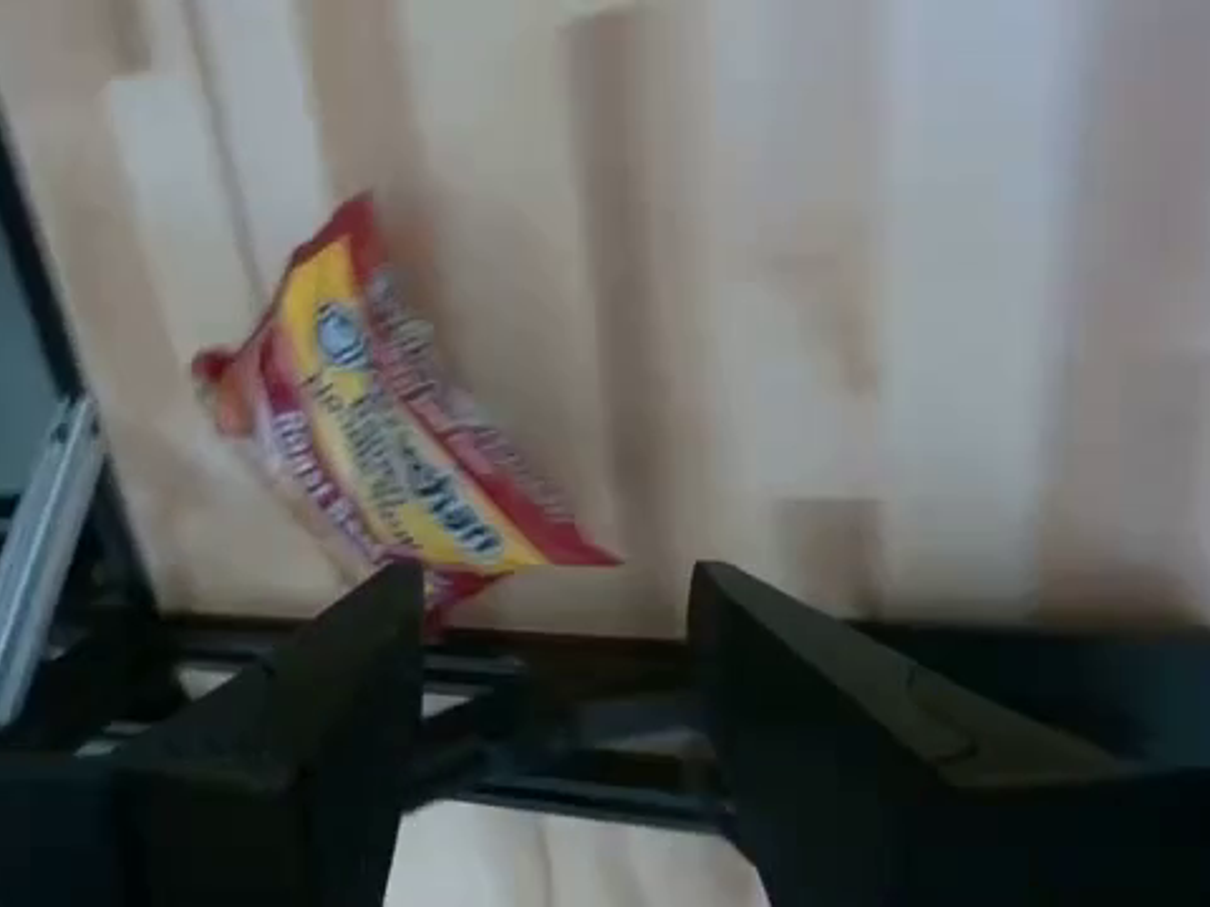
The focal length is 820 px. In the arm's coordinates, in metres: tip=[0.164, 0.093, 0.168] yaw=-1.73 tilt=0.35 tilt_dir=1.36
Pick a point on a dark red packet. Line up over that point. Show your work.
Dark red packet: at (399, 467)
Spot straight below the gripper: (705, 346)
Offset right in the picture ≈ -0.086 m
Offset up in the picture ≈ -0.034 m
Picture right, in the arm's axes = (cos(yaw), sin(yaw)) = (cos(-1.73), sin(-1.73)) = (-0.159, -0.987)
Picture up, in the arm's axes = (-sin(yaw), cos(yaw)) = (0.987, -0.159)
Move = offset right · picture right + offset up · picture up = -0.086 · (-0.159, -0.987) + (-0.034) · (0.987, -0.159) = (-0.020, 0.090) m
Goal = tip + move = (0.164, 0.093) + (-0.020, 0.090) = (0.144, 0.183) m
Length of the move = √((-0.020)² + 0.090²) = 0.092 m
Lined up before moving (within 0.02 m)? 0.092 ≥ 0.02, so no
